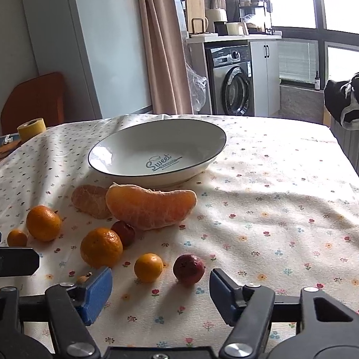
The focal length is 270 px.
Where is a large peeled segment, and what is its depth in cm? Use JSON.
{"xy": [150, 206], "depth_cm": 27.4}
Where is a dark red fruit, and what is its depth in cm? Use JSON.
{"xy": [188, 269], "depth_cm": 21.4}
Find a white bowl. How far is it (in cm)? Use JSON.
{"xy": [116, 143], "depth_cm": 44.4}
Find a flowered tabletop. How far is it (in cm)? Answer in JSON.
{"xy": [278, 186], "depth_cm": 31.3}
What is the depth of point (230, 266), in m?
0.231
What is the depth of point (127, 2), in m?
1.017
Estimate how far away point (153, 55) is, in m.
1.221
